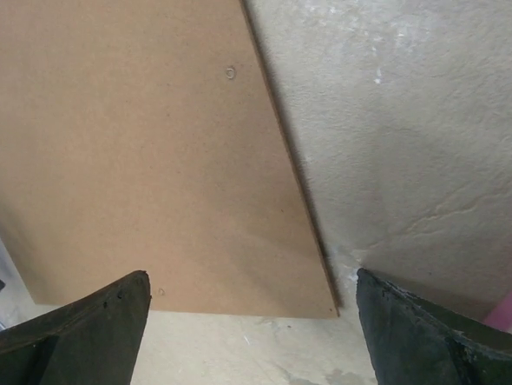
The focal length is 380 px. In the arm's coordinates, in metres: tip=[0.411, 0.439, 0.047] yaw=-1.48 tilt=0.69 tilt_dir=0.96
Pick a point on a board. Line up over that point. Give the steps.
Board: pixel (100, 97)
Going straight down, the gripper lands at: (281, 255)
Offset right in the picture ≈ -0.106 m
Offset up in the picture ≈ 0.063 m
Picture right, in the arm's axes = (cos(yaw), sin(yaw)) = (cos(-1.48), sin(-1.48)) = (0.091, -0.996)
Picture up, in the arm's axes = (-sin(yaw), cos(yaw)) = (0.996, 0.091)
Move = offset right × picture right + offset up × picture up = -0.106 × (0.091, -0.996) + 0.063 × (0.996, 0.091) = (0.053, 0.111) m
New position = tip + move = (0.411, 0.439) + (0.053, 0.111) = (0.464, 0.550) m
Length of the move = √(0.053² + 0.111²) = 0.123 m
Lined up to begin with (within 0.02 m)? 0.123 ≥ 0.02, so no
